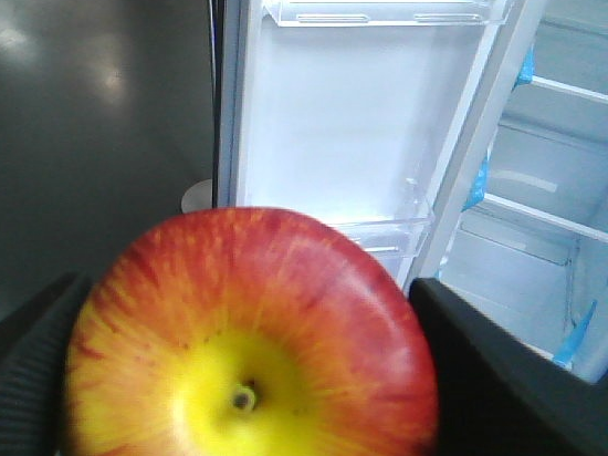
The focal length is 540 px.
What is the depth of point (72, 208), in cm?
188.3
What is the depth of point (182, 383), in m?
0.088
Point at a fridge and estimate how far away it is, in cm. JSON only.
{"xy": [412, 84], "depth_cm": 74.5}
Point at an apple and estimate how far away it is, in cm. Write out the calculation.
Position in the image: (243, 337)
Edges: (72, 334), (422, 334)
Size in the image = 422 − 72 = 350 px
Actual size ≈ 6.0 cm
Distance from the camera = focal length × actual size ÷ size in the image = 540 × 6.0 ÷ 350 = 9.3 cm
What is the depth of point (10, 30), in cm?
292.4
